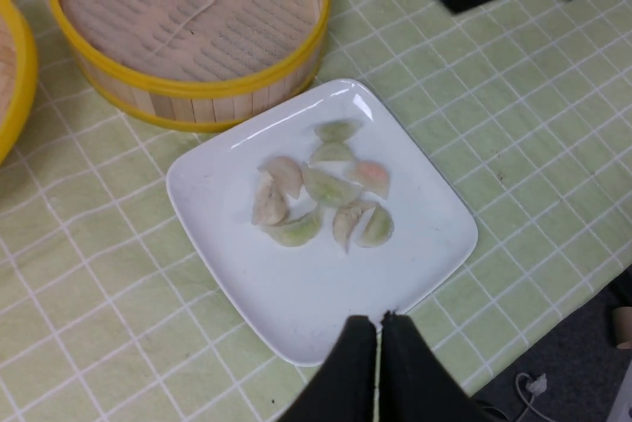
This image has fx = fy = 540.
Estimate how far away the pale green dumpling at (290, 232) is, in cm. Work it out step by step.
Real size: about 4.8 cm
Edge pixels: (274, 239), (321, 221)
Apparent size = sqrt((321 - 274)^2 + (239 - 221)^2) = 50 px
Distance = focal length * real size / apparent size = 540 * 4.8 / 50 = 51.8 cm
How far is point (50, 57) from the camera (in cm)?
52.7
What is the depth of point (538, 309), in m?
0.53
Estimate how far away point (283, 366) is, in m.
0.46
